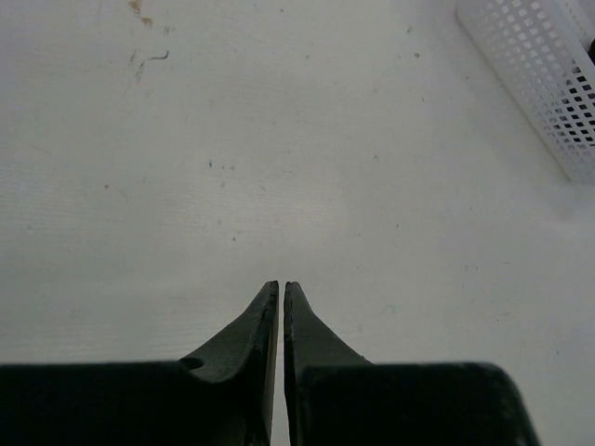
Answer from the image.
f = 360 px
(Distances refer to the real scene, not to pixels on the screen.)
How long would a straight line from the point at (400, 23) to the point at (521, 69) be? Around 14.0 centimeters
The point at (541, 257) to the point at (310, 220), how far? Around 31.3 centimeters
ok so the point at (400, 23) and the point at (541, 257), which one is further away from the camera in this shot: The point at (541, 257)
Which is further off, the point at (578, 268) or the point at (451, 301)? The point at (578, 268)
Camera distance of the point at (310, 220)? Around 32.3 centimeters
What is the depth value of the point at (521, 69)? Around 38.4 centimeters
